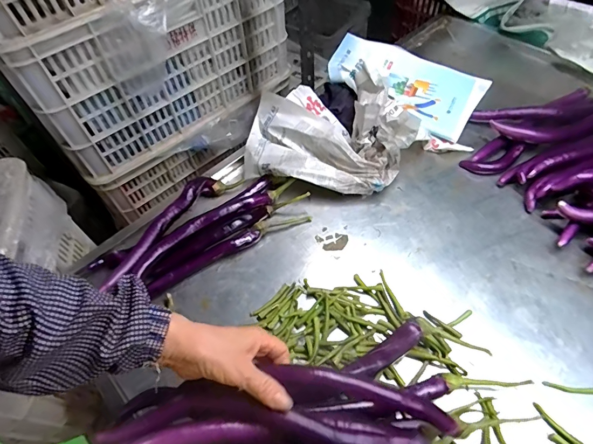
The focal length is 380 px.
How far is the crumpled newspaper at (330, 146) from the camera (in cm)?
69.0
